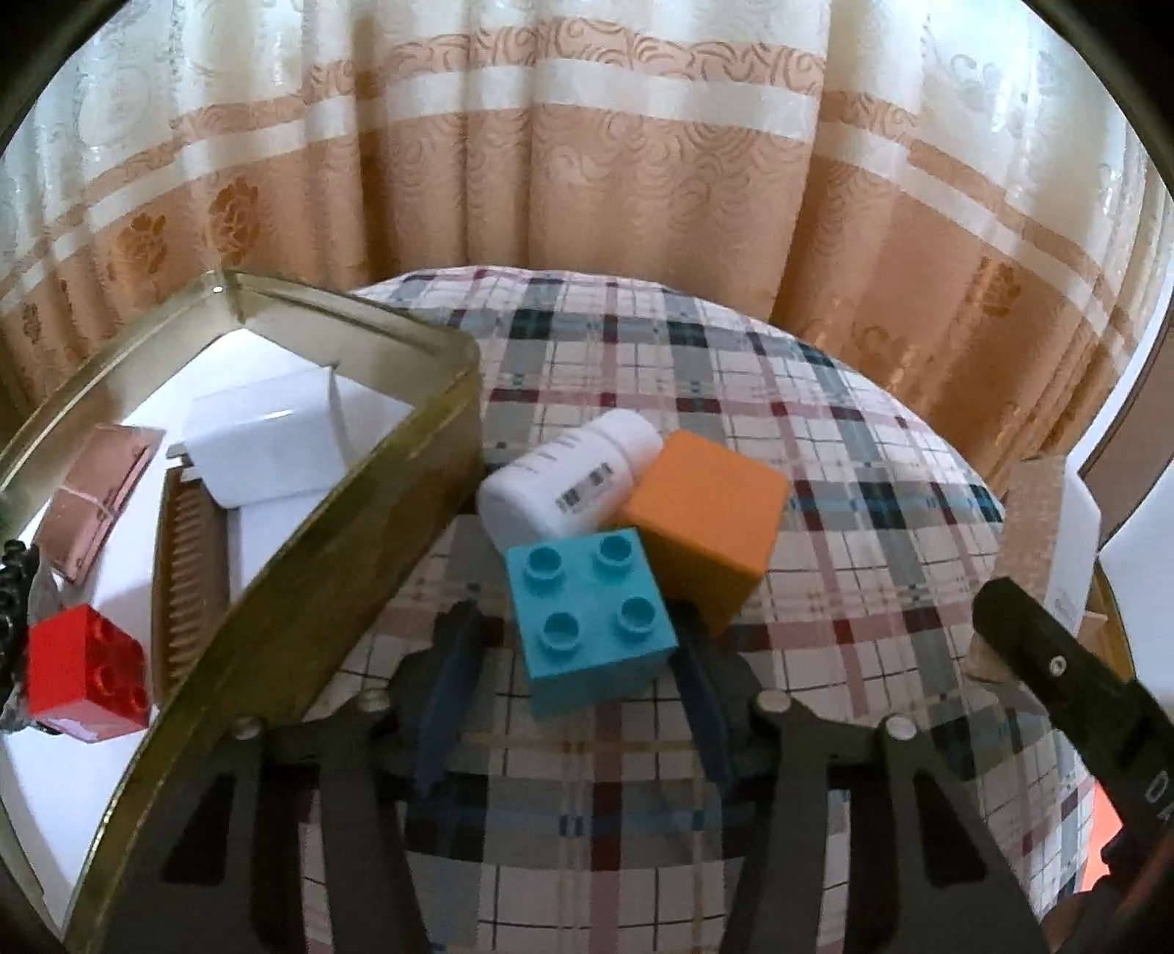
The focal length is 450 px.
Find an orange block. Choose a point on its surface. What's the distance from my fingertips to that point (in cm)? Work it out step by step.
Where the fingertips would meet: at (573, 619), depth: about 13.1 cm
Orange block: at (706, 508), depth: about 11.0 cm
Ahead = object depth - fingertip depth = 11.0 - 13.1 = -2.1 cm
Right of the fingertips: about 3.4 cm
Down from the fingertips: about -3.3 cm
Distance = sqrt(ahead^2 + right^2 + down^2) = sqrt((-2.1)^2 + 3.4^2 + (-3.3)^2) = 5.2 cm
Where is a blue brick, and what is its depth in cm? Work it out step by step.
Position in the image: (588, 607)
Edge pixels: (520, 634), (665, 608)
Apparent size = sqrt((665 - 520)^2 + (634 - 608)^2) = 147 px
Physical size: about 3.0 cm
Distance from the camera = focal length * physical size / apparent size = 450 * 3.0 / 147 = 9.2 cm
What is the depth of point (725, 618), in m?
0.11
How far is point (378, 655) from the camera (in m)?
0.12
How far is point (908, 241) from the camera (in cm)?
28.7
